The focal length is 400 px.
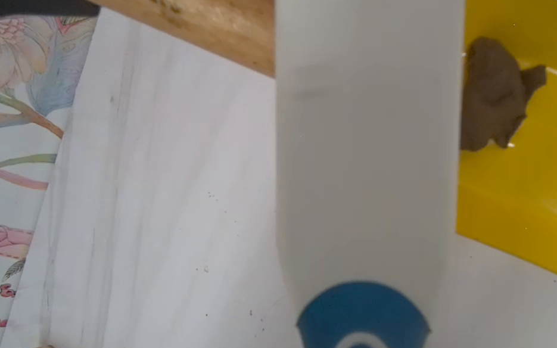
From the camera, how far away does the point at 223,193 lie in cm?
28.5

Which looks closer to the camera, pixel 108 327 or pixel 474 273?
pixel 474 273

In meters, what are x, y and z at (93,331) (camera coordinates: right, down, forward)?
(-0.169, 0.141, 0.413)

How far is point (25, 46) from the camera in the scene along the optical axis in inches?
18.90

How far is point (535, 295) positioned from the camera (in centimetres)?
13.9

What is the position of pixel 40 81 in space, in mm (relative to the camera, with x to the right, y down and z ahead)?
(-249, -91, 504)

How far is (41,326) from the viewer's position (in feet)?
1.652

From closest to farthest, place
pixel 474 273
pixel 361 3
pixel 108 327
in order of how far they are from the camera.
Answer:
pixel 361 3 → pixel 474 273 → pixel 108 327

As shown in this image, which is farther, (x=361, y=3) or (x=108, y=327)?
(x=108, y=327)

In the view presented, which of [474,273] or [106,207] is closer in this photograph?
[474,273]

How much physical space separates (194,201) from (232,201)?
4.2 centimetres

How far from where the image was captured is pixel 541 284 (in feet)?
0.450

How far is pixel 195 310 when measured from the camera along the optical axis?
0.298 meters

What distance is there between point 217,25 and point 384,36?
5.2 centimetres

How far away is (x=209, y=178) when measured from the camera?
0.297 meters

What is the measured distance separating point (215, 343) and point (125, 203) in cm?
15.8

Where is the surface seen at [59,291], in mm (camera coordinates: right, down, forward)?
(-226, 119, 475)

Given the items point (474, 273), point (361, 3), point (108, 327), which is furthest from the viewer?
point (108, 327)

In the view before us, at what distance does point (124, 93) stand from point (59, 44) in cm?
14.7

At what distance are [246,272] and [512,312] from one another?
16.3 centimetres

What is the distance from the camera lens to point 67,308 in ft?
1.498

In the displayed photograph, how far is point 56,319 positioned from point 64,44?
0.909 ft

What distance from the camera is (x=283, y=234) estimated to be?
0.210 feet
